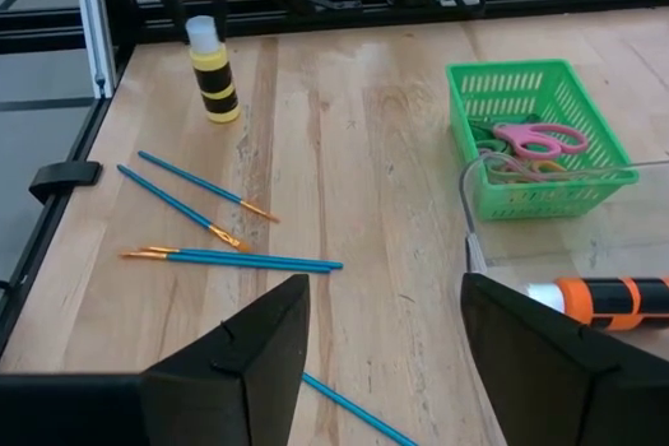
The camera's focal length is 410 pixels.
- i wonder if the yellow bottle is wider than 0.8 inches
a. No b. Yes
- b
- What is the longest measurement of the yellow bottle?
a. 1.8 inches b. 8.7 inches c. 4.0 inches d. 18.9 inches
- c
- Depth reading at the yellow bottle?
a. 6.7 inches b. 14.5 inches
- b
